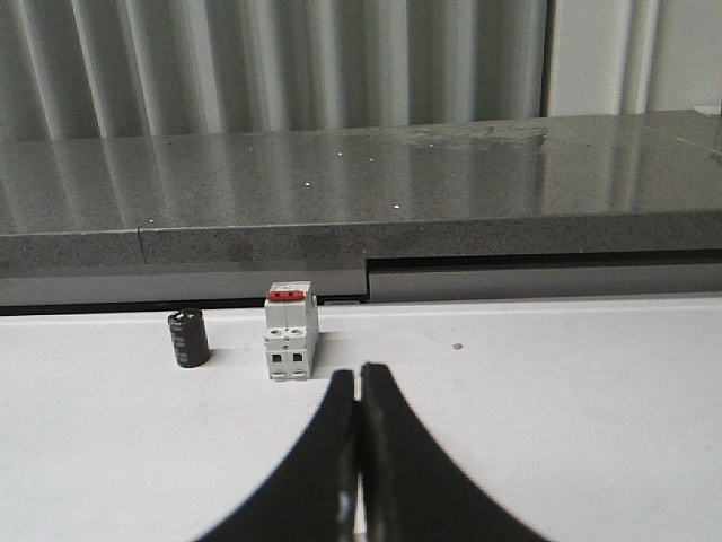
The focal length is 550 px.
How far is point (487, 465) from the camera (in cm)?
36.7
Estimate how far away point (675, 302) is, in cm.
55.5
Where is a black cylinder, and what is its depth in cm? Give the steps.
Location: (186, 324)
Edge pixels: (183, 309), (194, 366)
Size in the image = √((194 − 183)² + (366 − 309)²) = 58 px
Physical size ≈ 5.2 cm
Distance from the camera = focal length × physical size ÷ size in the image = 550 × 5.2 ÷ 58 = 49.3 cm
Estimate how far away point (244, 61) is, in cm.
110.5
